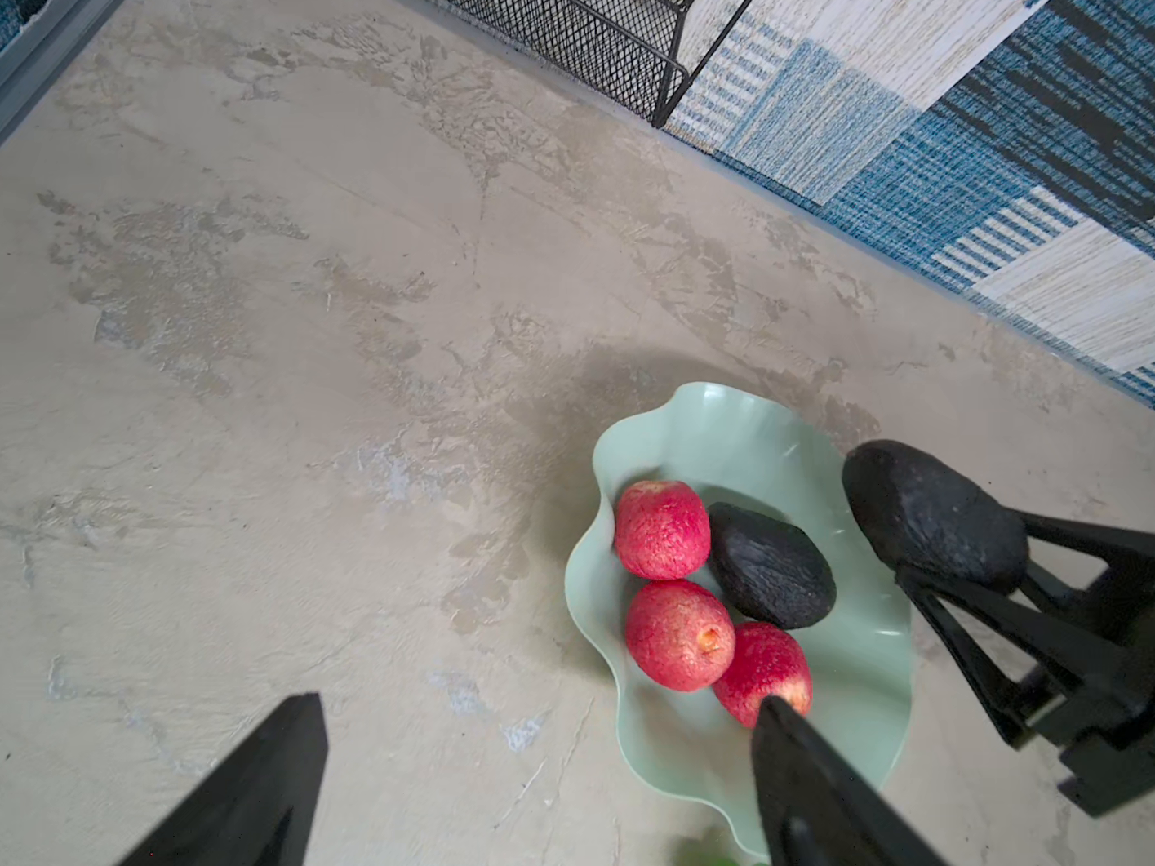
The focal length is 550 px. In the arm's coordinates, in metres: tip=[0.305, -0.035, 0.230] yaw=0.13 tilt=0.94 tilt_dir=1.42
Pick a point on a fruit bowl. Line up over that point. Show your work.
Fruit bowl: at (725, 440)
Where the gripper would land: (381, 700)
Offset right in the image ≈ 0.198 m
Offset up in the image ≈ 0.140 m
Image right, in the arm's axes = (cos(yaw), sin(yaw)) = (cos(0.13), sin(0.13)) = (0.992, 0.130)
Image up, in the arm's axes = (-sin(yaw), cos(yaw)) = (-0.130, 0.992)
Move = offset right * image right + offset up * image up = 0.198 * (0.992, 0.130) + 0.140 * (-0.130, 0.992) = (0.178, 0.165) m
Target = tip + move = (0.305, -0.035) + (0.178, 0.165) = (0.483, 0.130) m
Length of the move = sqrt(0.178^2 + 0.165^2) = 0.243 m
Lined up to begin with (within 0.02 m)? 0.243 >= 0.02, so no
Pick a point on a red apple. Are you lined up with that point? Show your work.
Red apple: at (676, 620)
Where the gripper would land: (381, 700)
Offset right in the image ≈ 0.144 m
Offset up in the image ≈ 0.034 m
Image right, in the arm's axes = (cos(yaw), sin(yaw)) = (cos(0.13), sin(0.13)) = (0.992, 0.130)
Image up, in the arm's axes = (-sin(yaw), cos(yaw)) = (-0.130, 0.992)
Move = offset right * image right + offset up * image up = 0.144 * (0.992, 0.130) + 0.034 * (-0.130, 0.992) = (0.138, 0.052) m
Target = tip + move = (0.305, -0.035) + (0.138, 0.052) = (0.443, 0.017) m
Length of the move = sqrt(0.138^2 + 0.052^2) = 0.147 m
Lined up (within 0.02 m)? 0.147 >= 0.02, so no
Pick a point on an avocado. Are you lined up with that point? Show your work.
Avocado: at (769, 566)
Where the gripper would land: (381, 700)
Offset right in the image ≈ 0.211 m
Offset up in the image ≈ 0.063 m
Image right, in the arm's axes = (cos(yaw), sin(yaw)) = (cos(0.13), sin(0.13)) = (0.992, 0.130)
Image up, in the arm's axes = (-sin(yaw), cos(yaw)) = (-0.130, 0.992)
Move = offset right * image right + offset up * image up = 0.211 * (0.992, 0.130) + 0.063 * (-0.130, 0.992) = (0.201, 0.090) m
Target = tip + move = (0.305, -0.035) + (0.201, 0.090) = (0.506, 0.055) m
Length of the move = sqrt(0.201^2 + 0.090^2) = 0.220 m
Lined up (within 0.02 m)? 0.220 >= 0.02, so no
